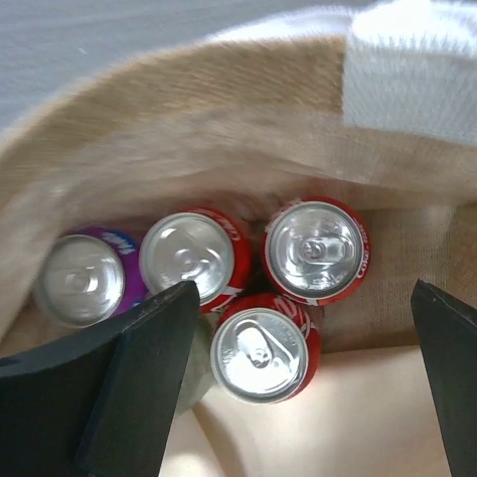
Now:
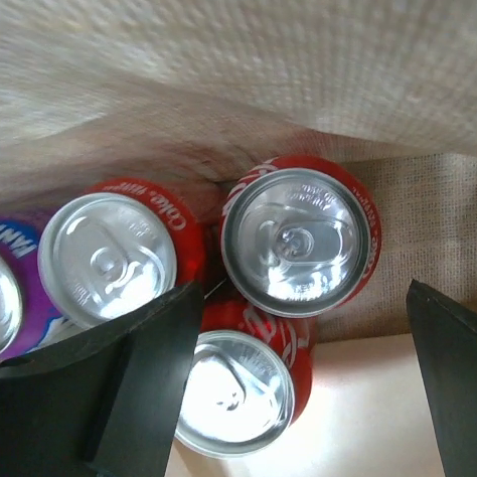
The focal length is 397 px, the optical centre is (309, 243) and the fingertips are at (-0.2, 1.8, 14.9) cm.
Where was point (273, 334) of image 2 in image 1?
[294, 315]
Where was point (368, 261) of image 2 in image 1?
[362, 265]
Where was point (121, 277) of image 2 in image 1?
[194, 269]
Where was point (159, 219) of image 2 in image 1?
[224, 232]
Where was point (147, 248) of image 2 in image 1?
[214, 250]
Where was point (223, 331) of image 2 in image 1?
[260, 309]
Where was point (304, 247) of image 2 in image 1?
[319, 252]
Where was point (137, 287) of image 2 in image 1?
[204, 277]
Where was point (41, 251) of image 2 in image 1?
[143, 248]
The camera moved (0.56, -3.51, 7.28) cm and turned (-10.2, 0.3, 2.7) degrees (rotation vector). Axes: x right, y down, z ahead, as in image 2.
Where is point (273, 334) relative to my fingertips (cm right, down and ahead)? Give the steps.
Same point in image 1: (294, 315)
Lens distortion: small
With the camera's turn undone = (294, 315) rotated by (10.2, -0.3, -2.7) degrees = (294, 244)
Disparity in y = 244 - 334 = -90 px
Pixels from centre = 244 - 243 = 1 px
Depth = (focal length × move down - pixels from centre × move ahead) / disparity = (397 × (-3.51) - 1 × 7.28) / (-90) = (-1393.47 - 7.28) / (-90) = -1400.75 / (-90) = 15.6 cm
Right of the camera = (x - centre x) × depth / focal length = (273 - 309) × 15.6 / 397 = -1.4 cm
Down from the camera = (y - centre y) × depth / focal length = (334 - 243) × 15.6 / 397 = 3.6 cm
From the fingertips = (right, down, depth) - fingertips = (-1.4, 3.6, 15.6) - (-0.2, 1.8, 14.9) = (-1.2, 1.8, 0.7) cm
Is that point where the fingertips would close? maybe
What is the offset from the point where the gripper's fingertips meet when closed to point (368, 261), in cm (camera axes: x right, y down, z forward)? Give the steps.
Same point in image 1: (362, 265)
Lens distortion: small
With the camera's turn undone = (362, 265) rotated by (10.2, -0.3, -2.7) degrees = (360, 192)
Disparity in y = 192 - 261 = -69 px
Pixels from centre = 192 - 243 = -51 px
Depth = (focal length × move down - pixels from centre × move ahead) / disparity = (397 × (-3.51) - (-51) × 7.28) / (-69) = (-1393.47 - (-371.28)) / (-69) = -1022.19 / (-69) = 14.8 cm
Right of the camera = (x - centre x) × depth / focal length = (368 - 309) × 14.8 / 397 = 2.2 cm
Down from the camera = (y - centre y) × depth / focal length = (261 - 243) × 14.8 / 397 = 0.7 cm
From the fingertips = (right, down, depth) - fingertips = (2.2, 0.7, 14.8) - (-0.2, 1.8, 14.9) = (2.4, -1.1, -0.1) cm
Is that point where the fingertips would close? maybe
